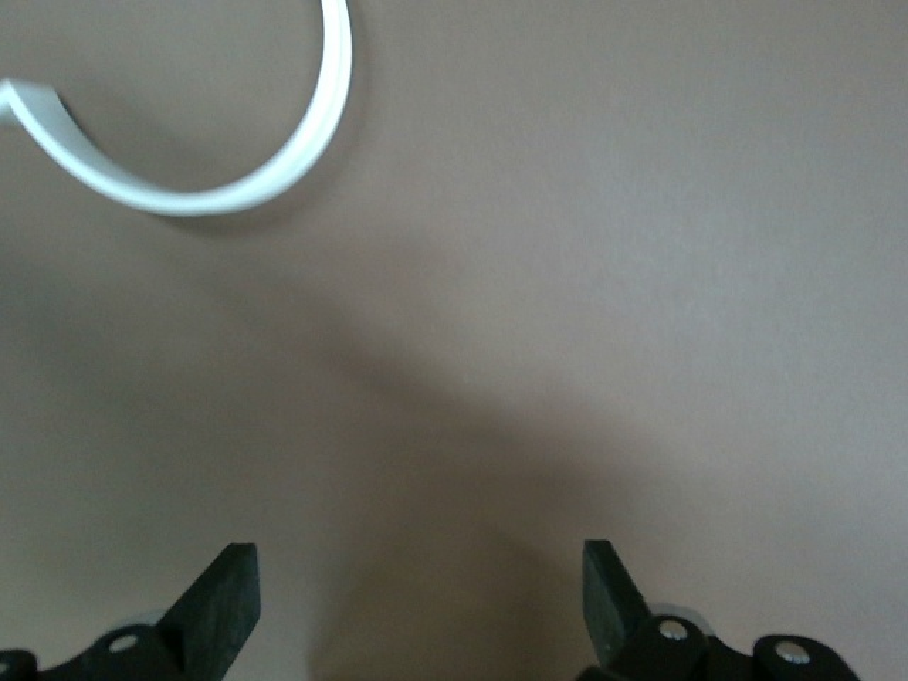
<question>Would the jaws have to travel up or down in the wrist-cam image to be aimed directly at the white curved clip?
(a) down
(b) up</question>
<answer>b</answer>
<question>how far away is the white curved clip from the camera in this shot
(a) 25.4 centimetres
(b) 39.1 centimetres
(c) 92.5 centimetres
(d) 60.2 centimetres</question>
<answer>a</answer>
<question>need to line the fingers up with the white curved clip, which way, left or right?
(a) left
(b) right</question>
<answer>a</answer>
